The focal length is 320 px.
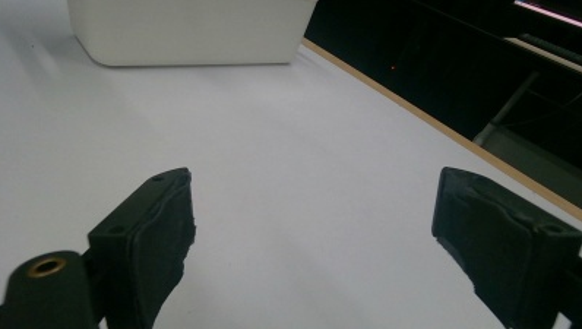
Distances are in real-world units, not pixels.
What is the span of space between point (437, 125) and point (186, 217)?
0.520 meters

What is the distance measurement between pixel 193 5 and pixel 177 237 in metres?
0.293

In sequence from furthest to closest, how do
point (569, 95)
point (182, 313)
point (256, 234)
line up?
point (569, 95) > point (256, 234) > point (182, 313)

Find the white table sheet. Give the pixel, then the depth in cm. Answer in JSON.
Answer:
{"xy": [282, 158], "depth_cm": 27.7}

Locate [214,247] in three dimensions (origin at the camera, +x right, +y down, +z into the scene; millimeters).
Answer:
(-45, 49, 187)

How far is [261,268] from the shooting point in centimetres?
18.6

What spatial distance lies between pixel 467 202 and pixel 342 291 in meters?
0.124

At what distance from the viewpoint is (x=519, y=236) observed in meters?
0.071

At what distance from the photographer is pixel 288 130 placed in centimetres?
31.7

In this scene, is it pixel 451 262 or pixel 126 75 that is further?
pixel 126 75

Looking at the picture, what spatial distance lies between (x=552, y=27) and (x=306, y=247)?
5.558 ft

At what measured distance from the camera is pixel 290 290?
18.1 cm

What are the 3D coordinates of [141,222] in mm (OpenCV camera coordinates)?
(-32, 12, 66)

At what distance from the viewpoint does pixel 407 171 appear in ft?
1.069

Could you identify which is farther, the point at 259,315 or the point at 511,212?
the point at 259,315

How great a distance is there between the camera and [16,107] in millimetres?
225

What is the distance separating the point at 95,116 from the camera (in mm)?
245

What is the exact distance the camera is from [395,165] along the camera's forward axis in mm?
329
